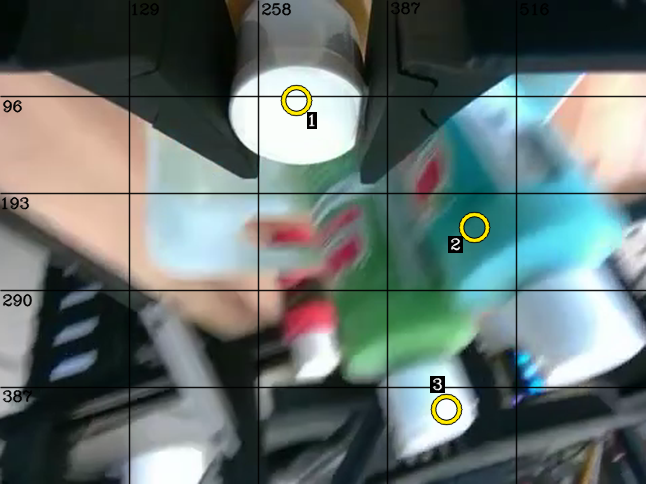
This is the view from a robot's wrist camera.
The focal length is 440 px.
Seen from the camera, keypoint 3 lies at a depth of 0.139 m.
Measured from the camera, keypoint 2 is 0.112 m away.
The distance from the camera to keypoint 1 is 0.080 m.
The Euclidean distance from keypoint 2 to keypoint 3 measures 0.064 m.
